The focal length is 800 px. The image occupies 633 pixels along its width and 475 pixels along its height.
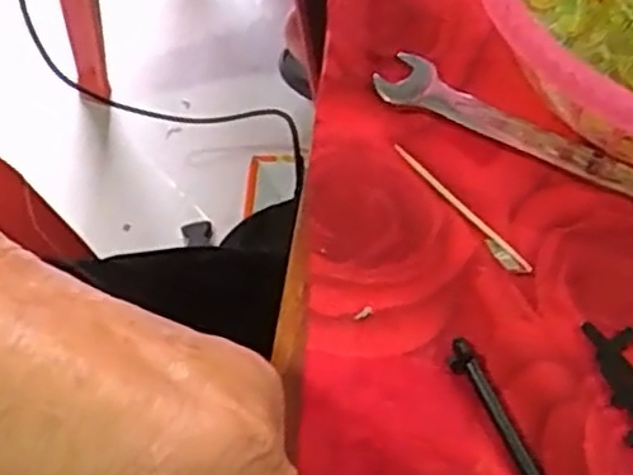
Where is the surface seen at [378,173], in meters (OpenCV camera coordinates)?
(0.021, -0.022, 0.272)

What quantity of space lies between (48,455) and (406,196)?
0.167 meters

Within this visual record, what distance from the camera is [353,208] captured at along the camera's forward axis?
0.868ft

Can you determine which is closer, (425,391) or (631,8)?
(425,391)

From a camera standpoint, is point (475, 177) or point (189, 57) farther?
point (189, 57)

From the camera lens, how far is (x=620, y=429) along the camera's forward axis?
0.231 m

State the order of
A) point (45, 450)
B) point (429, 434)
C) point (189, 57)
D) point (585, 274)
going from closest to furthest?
point (45, 450) → point (429, 434) → point (585, 274) → point (189, 57)

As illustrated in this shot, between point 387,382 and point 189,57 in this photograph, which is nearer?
point 387,382

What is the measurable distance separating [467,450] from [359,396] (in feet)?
0.113

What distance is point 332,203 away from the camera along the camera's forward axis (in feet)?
0.871

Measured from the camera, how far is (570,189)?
268mm

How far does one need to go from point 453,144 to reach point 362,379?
0.093 meters

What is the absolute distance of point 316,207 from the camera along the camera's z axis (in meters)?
0.266

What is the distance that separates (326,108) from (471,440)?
0.408 ft

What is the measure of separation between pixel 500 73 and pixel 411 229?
0.238 feet

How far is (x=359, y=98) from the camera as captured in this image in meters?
0.289

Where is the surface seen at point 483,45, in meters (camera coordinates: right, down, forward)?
(0.062, -0.071, 0.294)

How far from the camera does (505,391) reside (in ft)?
0.777

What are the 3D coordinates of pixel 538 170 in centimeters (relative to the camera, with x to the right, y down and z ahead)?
(7.6, -2.3, 27.4)

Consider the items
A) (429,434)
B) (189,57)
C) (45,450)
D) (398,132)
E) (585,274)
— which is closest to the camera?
(45,450)

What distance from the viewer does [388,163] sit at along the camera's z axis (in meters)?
0.276

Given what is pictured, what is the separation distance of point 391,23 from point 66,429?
0.217 meters

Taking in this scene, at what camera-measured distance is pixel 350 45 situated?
11.54 inches
